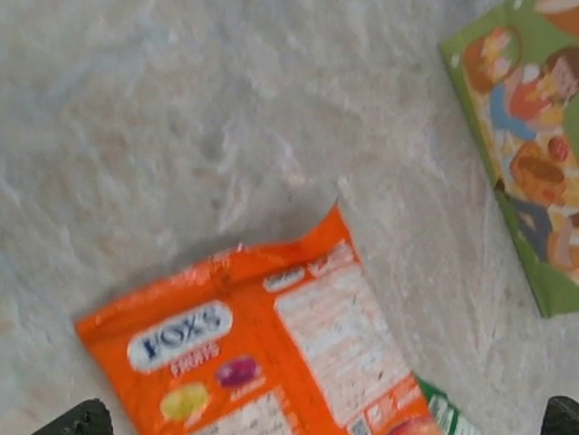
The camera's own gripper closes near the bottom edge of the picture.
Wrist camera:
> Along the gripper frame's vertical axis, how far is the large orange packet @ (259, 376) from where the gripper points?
7.7 cm down
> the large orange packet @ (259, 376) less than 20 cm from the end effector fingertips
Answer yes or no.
yes
